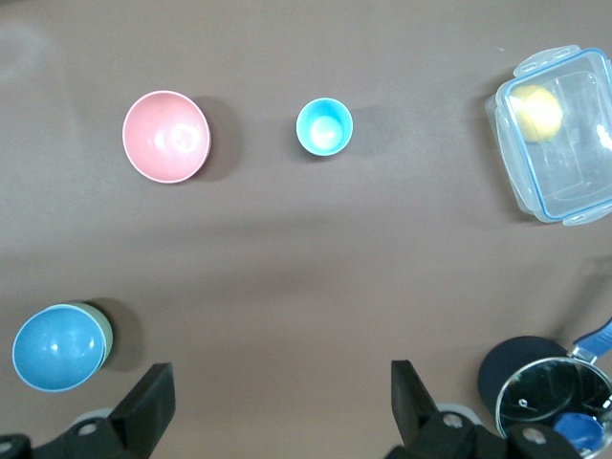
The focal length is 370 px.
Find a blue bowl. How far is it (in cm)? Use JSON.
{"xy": [323, 126], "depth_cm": 56.8}
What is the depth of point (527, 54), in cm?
54.1
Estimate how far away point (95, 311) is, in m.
0.632
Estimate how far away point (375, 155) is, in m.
0.580
